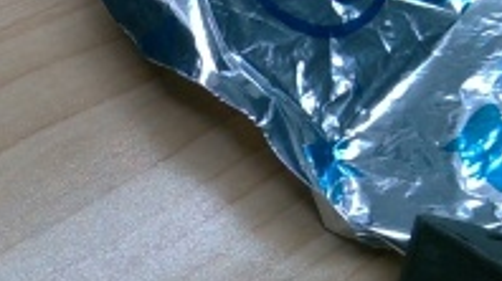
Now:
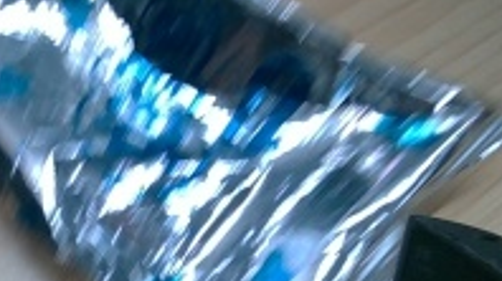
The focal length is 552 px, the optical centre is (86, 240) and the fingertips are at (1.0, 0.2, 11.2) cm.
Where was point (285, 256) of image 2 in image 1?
[499, 112]
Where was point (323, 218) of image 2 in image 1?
out of view
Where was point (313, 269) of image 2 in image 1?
out of view
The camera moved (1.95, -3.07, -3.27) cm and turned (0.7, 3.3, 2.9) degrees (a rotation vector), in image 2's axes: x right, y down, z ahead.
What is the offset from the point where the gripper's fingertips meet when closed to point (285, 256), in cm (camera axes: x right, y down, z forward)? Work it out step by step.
In image 1: (499, 112)
Lens distortion: small
Without the rotation = (499, 112) rotated by (-0.7, -3.3, -2.9) degrees = (444, 105)
Disparity in x = 444 - 285 = 159 px
Pixels from centre = 444 - 86 = 358 px
Depth = (focal length * move right - pixels from centre * move ahead) / disparity = (552 * 1.95 - 358 * (-3.27)) / 159 = (1076.4 - (-1170.66)) / 159 = 2247.06 / 159 = 14.1 cm
Right of the camera = (x - centre x) * depth / focal length = (285 - 86) * 14.1 / 552 = 5.1 cm
Down from the camera = (y - centre y) * depth / focal length = (256 - 240) * 14.1 / 552 = 0.4 cm
From the fingertips = (right, down, depth) - fingertips = (5.1, 0.4, 14.1) - (1.0, 0.2, 11.2) = (4.1, 0.2, 2.9) cm
Would the fingertips close on that exact spot? no
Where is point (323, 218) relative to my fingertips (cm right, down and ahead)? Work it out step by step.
In image 1: out of view, so can't triangulate
Depth by eye ~ 13.9 cm
Right of the camera = (x - centre x) * depth / focal length = (323 - 86) * 13.9 / 552 = 6.0 cm
Down from the camera = (y - centre y) * depth / focal length = (218 - 240) * 13.9 / 552 = -0.6 cm
From the fingertips = (right, down, depth) - fingertips = (6.0, -0.6, 13.9) - (1.0, 0.2, 11.2) = (5.0, -0.8, 2.7) cm
Would the fingertips close on that exact spot? no
